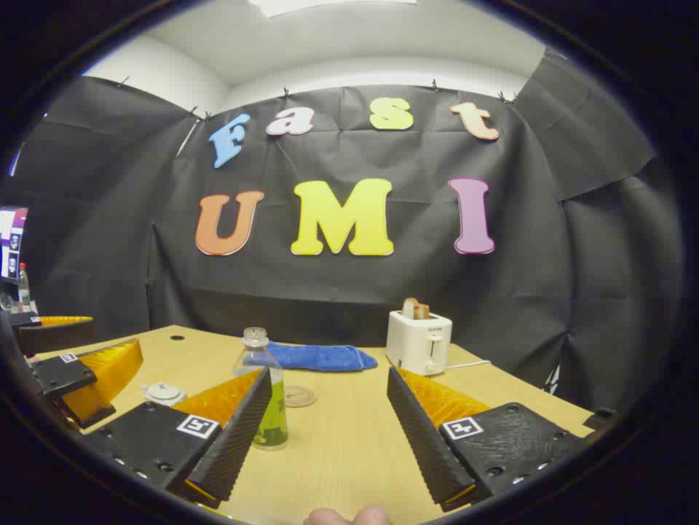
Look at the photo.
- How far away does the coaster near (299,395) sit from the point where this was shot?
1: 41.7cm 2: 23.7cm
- 1
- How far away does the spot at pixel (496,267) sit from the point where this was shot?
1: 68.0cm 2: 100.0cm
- 1
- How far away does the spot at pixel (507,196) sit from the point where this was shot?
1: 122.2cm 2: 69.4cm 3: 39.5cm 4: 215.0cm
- 2
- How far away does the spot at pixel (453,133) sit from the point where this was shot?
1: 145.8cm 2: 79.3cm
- 2
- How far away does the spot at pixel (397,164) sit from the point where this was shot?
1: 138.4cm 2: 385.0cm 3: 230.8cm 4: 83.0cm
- 4
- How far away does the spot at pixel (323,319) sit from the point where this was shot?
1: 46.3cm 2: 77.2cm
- 2
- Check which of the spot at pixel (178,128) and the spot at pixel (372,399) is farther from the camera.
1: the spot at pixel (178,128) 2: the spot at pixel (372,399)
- 1
